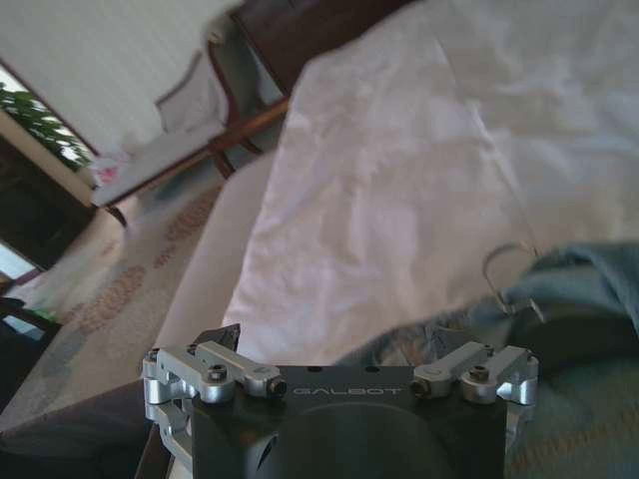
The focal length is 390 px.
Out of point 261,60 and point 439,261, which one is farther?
point 261,60

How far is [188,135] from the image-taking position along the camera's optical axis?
296.6 centimetres

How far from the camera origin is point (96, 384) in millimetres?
1950

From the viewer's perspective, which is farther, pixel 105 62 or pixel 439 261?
pixel 105 62

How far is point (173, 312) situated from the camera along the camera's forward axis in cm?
109.7

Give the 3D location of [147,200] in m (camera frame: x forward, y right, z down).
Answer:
(3.806, -1.643, -0.404)

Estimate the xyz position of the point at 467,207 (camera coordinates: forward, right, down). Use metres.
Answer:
(0.487, 0.190, -0.043)

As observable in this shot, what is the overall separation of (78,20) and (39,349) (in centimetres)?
254.9

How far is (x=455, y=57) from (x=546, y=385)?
0.70 m

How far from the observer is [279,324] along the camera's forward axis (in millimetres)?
525

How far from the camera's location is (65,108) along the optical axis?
359.0cm

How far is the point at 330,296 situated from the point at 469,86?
455 mm

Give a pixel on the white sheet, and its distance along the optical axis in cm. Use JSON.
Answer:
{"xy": [399, 170], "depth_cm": 62.4}

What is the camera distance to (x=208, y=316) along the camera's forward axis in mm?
982

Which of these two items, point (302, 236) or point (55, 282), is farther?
point (55, 282)

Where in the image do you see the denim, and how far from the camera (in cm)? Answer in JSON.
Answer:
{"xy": [589, 289], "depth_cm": 31.6}

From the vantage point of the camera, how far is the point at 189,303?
1.09 m

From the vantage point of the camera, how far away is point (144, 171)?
3.15 m

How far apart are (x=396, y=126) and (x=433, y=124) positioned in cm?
8.9
